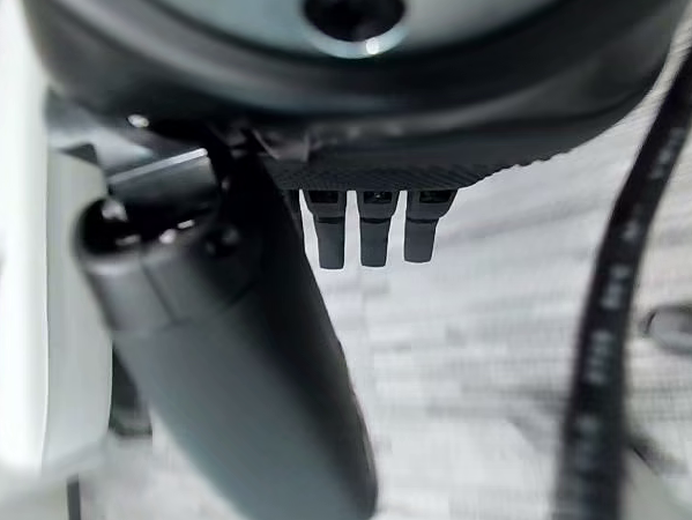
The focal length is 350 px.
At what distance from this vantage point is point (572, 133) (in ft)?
0.207

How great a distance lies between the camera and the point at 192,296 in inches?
1.96

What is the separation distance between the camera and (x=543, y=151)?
6.8cm

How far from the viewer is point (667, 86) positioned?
16.44 inches

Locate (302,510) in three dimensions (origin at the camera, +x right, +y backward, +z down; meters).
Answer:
(-0.009, -0.070, 0.051)

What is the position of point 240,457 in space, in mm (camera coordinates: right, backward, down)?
(-20, -63, 37)

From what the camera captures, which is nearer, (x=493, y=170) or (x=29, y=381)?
(x=493, y=170)

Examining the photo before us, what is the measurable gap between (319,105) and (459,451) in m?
0.728

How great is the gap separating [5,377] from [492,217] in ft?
3.903

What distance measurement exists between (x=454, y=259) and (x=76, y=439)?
119.4 cm

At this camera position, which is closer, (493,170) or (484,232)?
(493,170)

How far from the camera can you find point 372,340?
71.6 centimetres

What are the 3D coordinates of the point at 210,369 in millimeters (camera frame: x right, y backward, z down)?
(-22, -55, 18)

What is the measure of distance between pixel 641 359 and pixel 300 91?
63.0 centimetres

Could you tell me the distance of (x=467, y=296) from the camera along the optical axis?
0.630 metres

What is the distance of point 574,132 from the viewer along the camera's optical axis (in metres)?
0.063

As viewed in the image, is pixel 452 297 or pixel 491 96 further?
pixel 452 297

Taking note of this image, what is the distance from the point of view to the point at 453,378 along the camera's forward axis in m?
0.644

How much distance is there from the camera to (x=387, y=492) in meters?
0.705

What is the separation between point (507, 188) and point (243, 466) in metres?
0.626

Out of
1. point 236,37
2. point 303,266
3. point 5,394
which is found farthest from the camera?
point 5,394

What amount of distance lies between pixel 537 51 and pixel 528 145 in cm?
1.8

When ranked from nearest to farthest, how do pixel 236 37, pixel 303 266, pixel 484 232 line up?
pixel 236 37 < pixel 303 266 < pixel 484 232
